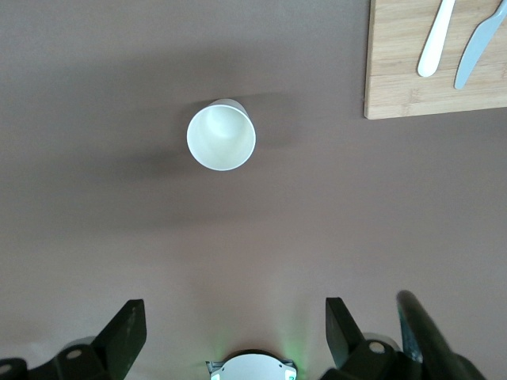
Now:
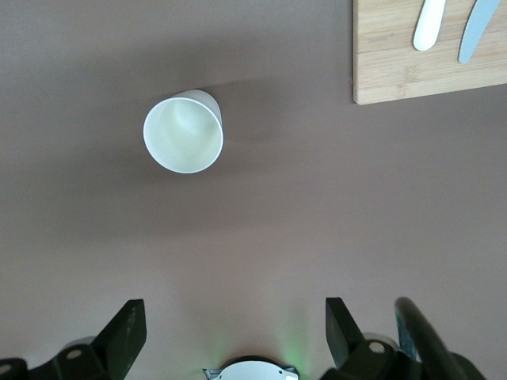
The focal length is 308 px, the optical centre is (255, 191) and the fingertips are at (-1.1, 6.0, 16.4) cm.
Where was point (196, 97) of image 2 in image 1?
[234, 105]
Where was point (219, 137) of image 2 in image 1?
[251, 141]
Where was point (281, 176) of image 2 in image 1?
[295, 178]
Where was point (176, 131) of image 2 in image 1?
[207, 135]
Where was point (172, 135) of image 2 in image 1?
[205, 138]
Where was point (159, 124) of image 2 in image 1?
[197, 128]
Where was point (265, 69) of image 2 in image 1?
[290, 84]
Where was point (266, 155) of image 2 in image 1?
[284, 159]
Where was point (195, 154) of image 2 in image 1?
[226, 155]
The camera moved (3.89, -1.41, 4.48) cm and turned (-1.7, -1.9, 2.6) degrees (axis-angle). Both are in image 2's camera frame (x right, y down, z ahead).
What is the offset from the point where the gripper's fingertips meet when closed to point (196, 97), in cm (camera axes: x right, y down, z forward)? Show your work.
Same point in image 1: (234, 105)
Lens distortion: small
With the camera's turn undone = (234, 105) rotated by (1.7, 1.9, -2.6) degrees = (240, 96)
Disparity in x = 240 − 196 = 44 px
Pixels from centre = 240 − 255 = -15 px
Depth = (focal length × move right − pixels from centre × move ahead) ÷ disparity = (308 × 3.89 − (-15) × 4.48) ÷ 44 = (1198.12 − (-67.2)) ÷ 44 = 1265.32 ÷ 44 = 28.8 cm
Right of the camera = (x − centre x) × depth ÷ focal length = (196 − 255) × 28.8 ÷ 308 = -5.5 cm
Down from the camera = (y − centre y) × depth ÷ focal length = (97 − 191) × 28.8 ÷ 308 = -8.8 cm
Offset = (right, down, depth) − fingertips = (-5.5, -8.8, 28.8) − (-1.1, 6.0, 16.4) = (-4.4, -14.8, 12.4) cm
Is that point where the fingertips would close? no
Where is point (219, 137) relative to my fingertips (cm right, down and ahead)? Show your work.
Same point in image 1: (251, 141)
Lens distortion: small
With the camera's turn undone = (251, 141) rotated by (1.7, 1.9, -2.6) degrees = (259, 132)
Disparity in x = 259 − 219 = 40 px
Pixels from centre = 259 − 255 = 4 px
Depth = (focal length × move right − pixels from centre × move ahead) ÷ disparity = (308 × 3.89 − 4 × 4.48) ÷ 40 = (1198.12 − 17.92) ÷ 40 = 1180.2 ÷ 40 = 29.5 cm
Right of the camera = (x − centre x) × depth ÷ focal length = (219 − 255) × 29.5 ÷ 308 = -3.4 cm
Down from the camera = (y − centre y) × depth ÷ focal length = (137 − 191) × 29.5 ÷ 308 = -5.2 cm
Offset = (right, down, depth) − fingertips = (-3.4, -5.2, 29.5) − (-1.1, 6.0, 16.4) = (-2.3, -11.2, 13.1) cm
Is that point where the fingertips would close? no
